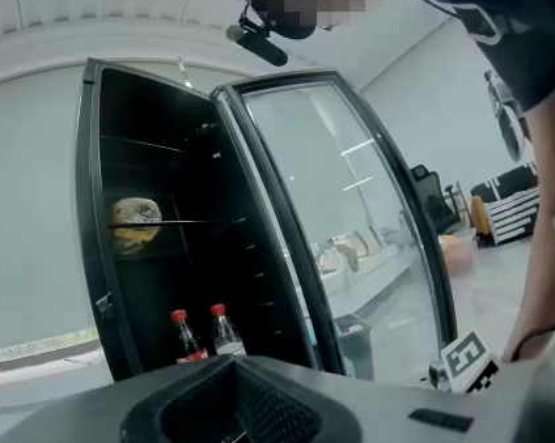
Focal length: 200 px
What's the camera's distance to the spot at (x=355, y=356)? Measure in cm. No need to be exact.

approx. 49 cm

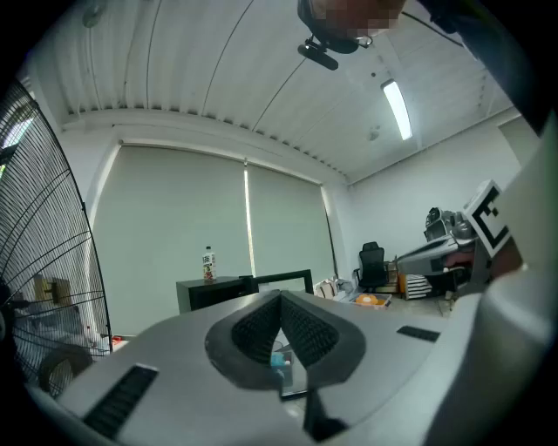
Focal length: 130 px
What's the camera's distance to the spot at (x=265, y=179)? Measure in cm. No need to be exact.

approx. 212 cm

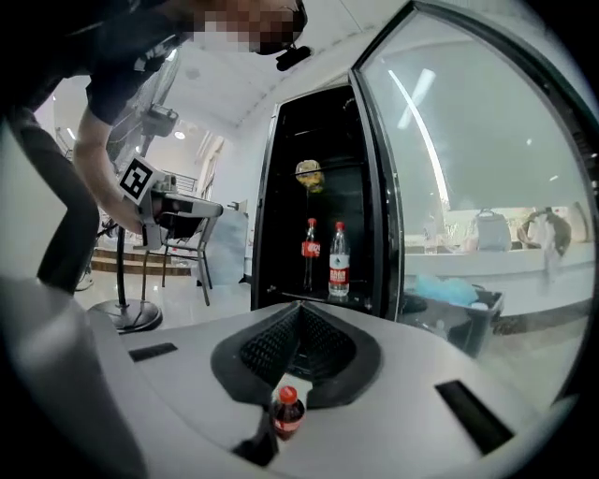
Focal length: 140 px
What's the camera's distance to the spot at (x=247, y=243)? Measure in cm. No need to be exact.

approx. 165 cm

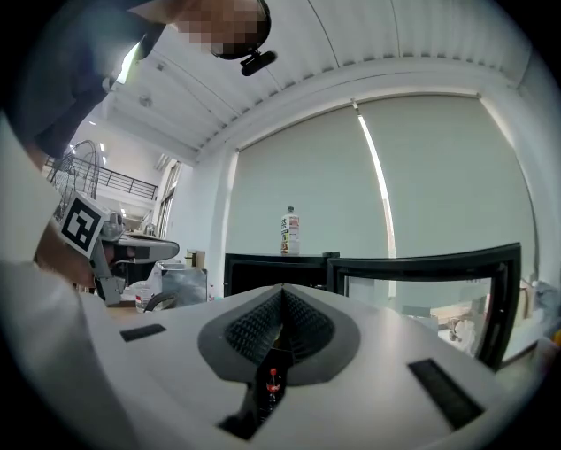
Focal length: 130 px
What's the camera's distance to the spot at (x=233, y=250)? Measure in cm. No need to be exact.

approx. 167 cm

